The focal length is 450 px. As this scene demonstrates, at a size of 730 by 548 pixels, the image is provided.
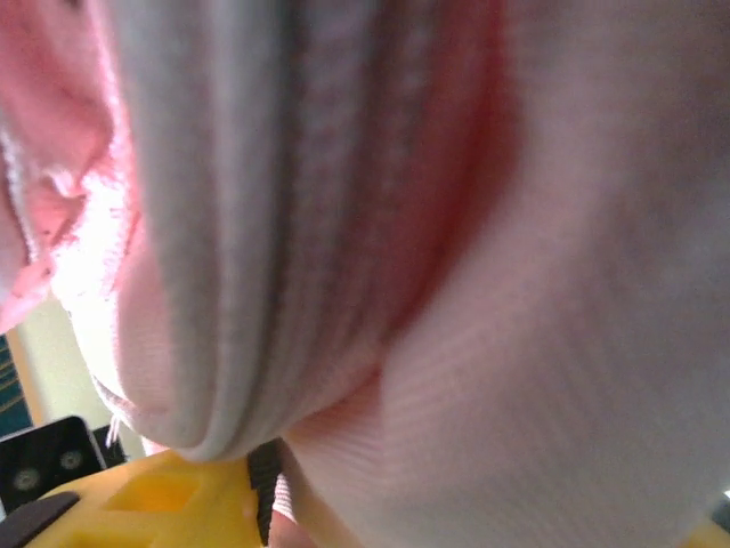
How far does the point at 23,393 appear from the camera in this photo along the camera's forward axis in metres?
0.59

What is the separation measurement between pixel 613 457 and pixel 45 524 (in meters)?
0.07

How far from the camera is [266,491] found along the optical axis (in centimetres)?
8.3

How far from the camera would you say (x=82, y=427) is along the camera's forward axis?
22.7 centimetres

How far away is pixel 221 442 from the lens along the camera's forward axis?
63 millimetres

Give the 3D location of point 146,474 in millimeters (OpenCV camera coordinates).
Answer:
(-34, 31, 70)

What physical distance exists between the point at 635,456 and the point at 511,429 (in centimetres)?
1.3

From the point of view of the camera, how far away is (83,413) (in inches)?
23.98

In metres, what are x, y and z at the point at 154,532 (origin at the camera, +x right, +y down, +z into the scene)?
(-0.026, 0.031, 0.055)

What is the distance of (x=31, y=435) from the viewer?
21.0cm

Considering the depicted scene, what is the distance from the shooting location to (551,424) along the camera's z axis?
5.1 centimetres

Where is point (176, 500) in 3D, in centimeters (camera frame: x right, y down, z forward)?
(-2.7, 3.2, 6.5)

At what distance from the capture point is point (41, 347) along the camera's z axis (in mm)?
616

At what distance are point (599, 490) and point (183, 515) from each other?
5.1 centimetres

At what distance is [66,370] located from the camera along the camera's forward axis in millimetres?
618

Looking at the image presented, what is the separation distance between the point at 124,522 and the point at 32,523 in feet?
0.04
